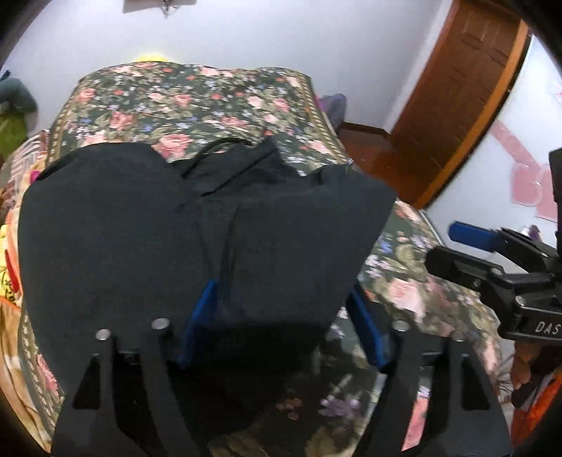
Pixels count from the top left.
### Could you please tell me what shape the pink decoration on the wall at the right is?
A heart

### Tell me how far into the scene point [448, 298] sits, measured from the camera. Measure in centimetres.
roughly 18.5 cm

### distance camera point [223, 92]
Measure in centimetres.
roughly 45.8 cm

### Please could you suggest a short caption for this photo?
Black garment on a floral bed

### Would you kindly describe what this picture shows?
A piece of black clothing is spread over a dark floral bedspread in a room with pale walls and a brown door, with black gripper parts in the foreground and another black device with blue parts at the right.

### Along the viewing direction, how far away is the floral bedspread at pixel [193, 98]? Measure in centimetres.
roughly 41.9 cm

